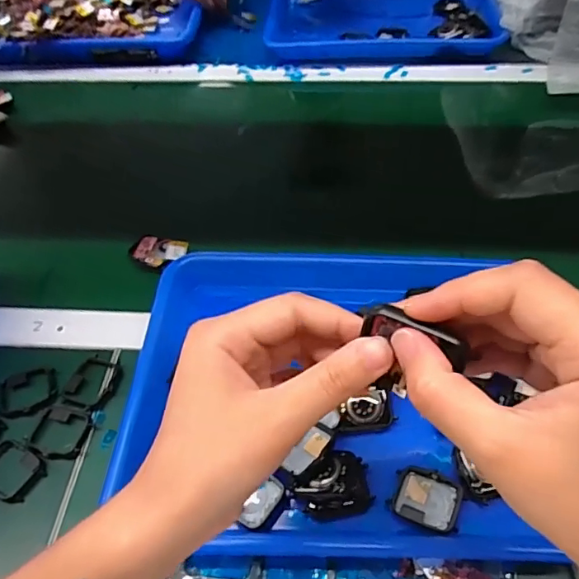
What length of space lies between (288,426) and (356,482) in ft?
0.537

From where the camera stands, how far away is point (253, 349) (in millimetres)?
210

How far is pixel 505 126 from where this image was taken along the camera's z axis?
76.2cm

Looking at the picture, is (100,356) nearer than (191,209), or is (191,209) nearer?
(100,356)

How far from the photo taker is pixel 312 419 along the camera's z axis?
191 mm

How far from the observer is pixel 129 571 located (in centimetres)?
19.8

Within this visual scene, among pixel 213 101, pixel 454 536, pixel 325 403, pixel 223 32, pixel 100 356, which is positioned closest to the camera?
pixel 325 403

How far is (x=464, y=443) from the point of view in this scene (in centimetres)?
16.6

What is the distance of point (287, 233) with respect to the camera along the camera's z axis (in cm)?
106.5

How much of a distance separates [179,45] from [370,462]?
0.652 m

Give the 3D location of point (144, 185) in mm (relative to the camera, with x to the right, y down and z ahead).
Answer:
(-234, -164, 883)

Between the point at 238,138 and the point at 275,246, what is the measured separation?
0.222 meters

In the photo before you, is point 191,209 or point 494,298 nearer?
point 494,298

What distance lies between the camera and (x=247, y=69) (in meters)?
0.730

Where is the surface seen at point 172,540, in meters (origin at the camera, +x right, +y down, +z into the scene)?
(-0.045, 0.099, 0.192)

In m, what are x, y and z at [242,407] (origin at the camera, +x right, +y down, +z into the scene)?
(-0.017, 0.045, 0.188)

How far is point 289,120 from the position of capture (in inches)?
38.22

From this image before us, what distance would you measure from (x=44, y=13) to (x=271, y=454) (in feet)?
2.645

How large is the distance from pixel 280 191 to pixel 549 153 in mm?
490

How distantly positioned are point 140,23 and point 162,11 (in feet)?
0.201

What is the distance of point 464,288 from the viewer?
0.560 feet

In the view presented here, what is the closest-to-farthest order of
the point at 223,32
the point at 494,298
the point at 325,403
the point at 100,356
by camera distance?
the point at 494,298
the point at 325,403
the point at 100,356
the point at 223,32

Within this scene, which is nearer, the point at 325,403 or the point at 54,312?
the point at 325,403
